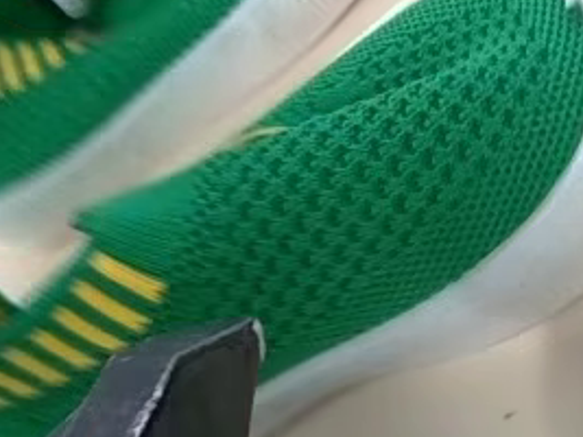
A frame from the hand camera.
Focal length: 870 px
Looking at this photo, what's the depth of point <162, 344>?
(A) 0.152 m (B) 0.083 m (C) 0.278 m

B

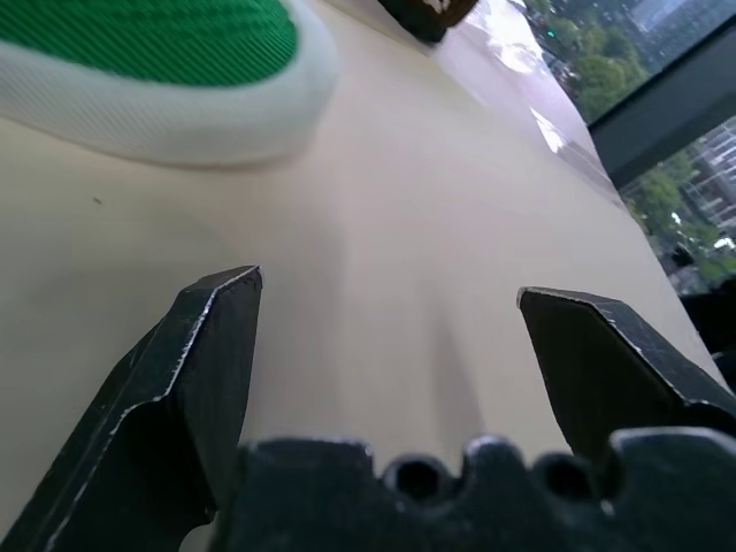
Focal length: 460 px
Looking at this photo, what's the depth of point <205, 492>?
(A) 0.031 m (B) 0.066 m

B

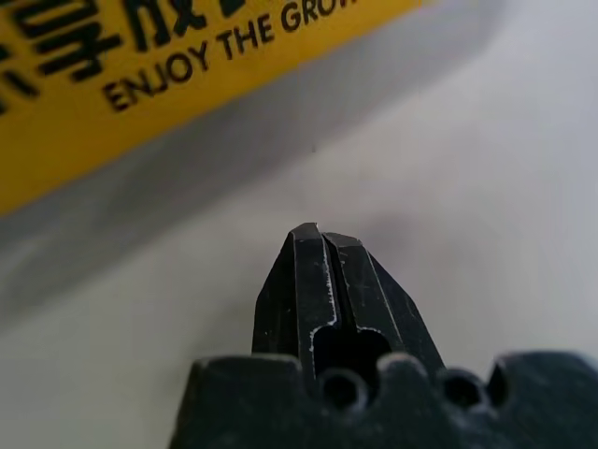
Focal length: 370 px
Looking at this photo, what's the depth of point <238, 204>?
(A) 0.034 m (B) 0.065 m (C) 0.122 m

C

